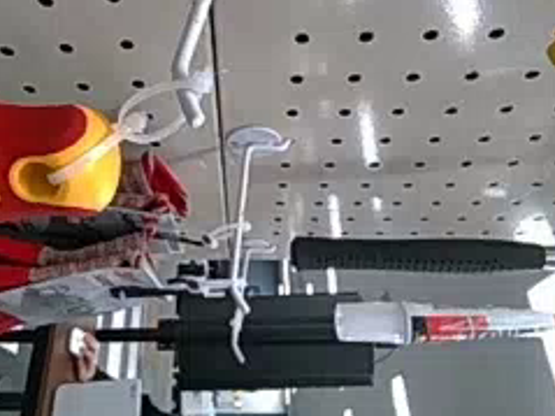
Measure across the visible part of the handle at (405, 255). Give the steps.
Actual size ≈ 13.2 cm
Opposite edges: (291, 254), (544, 257)
Size in the image = √((544 − 291)² + (257 − 254)²) = 253 px
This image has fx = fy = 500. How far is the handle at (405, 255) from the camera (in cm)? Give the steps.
Distance from the camera = focal length × actual size / size in the image = 500 × 13.2 / 253 = 26.1 cm
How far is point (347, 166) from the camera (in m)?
0.331
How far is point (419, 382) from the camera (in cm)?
306.3
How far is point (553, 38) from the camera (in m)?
0.229
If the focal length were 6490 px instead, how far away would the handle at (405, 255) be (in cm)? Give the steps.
Distance from the camera = focal length × actual size / size in the image = 6490 × 13.2 / 253 = 338.6 cm
